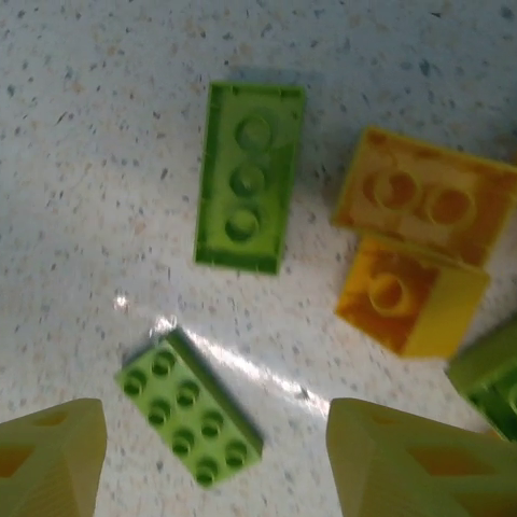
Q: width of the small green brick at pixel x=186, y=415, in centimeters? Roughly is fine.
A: The small green brick at pixel x=186, y=415: about 3 cm.
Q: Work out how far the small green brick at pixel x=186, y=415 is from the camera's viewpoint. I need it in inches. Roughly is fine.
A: Roughly 7 in.
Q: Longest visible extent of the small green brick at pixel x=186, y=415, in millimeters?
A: About 63 mm, I think.
